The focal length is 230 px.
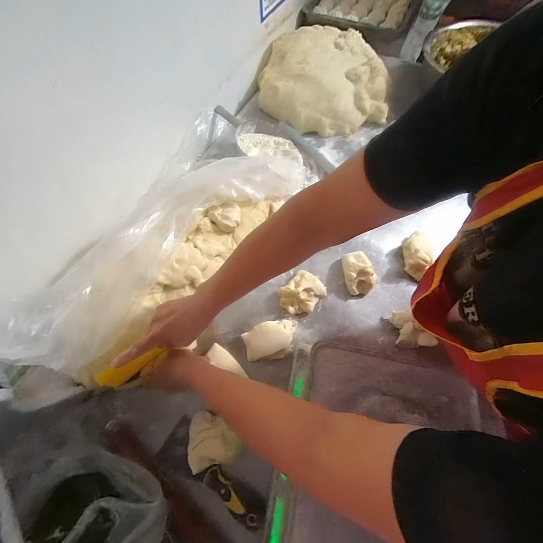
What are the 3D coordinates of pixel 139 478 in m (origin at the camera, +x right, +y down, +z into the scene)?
(-0.193, 0.304, 0.342)

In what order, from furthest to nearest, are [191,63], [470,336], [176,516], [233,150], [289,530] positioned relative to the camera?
[191,63], [233,150], [176,516], [289,530], [470,336]

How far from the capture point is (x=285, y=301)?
1.611ft

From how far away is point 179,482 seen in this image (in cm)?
38.6

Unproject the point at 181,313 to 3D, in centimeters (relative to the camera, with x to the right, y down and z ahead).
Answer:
(-12.9, 6.0, 33.6)

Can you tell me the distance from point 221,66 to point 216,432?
1.05 meters

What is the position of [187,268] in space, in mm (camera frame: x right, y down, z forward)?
(-162, -6, 449)

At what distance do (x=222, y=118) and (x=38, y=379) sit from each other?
0.71m

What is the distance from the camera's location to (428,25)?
1294 mm

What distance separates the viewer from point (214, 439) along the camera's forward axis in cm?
37.6

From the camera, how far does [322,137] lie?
0.72 metres

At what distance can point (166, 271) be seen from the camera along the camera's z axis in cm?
44.0

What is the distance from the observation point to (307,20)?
34.59 inches

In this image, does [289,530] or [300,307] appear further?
[300,307]

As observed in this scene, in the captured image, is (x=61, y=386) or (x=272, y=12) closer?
(x=61, y=386)

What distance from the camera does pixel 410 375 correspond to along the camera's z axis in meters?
0.34

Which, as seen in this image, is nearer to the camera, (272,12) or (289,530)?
(289,530)

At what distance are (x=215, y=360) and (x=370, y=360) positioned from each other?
0.27 m

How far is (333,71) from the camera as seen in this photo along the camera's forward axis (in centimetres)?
69.7

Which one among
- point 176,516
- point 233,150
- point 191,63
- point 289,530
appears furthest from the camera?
point 191,63

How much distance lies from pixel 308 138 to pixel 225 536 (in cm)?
90.6

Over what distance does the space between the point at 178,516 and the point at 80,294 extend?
15.08 inches
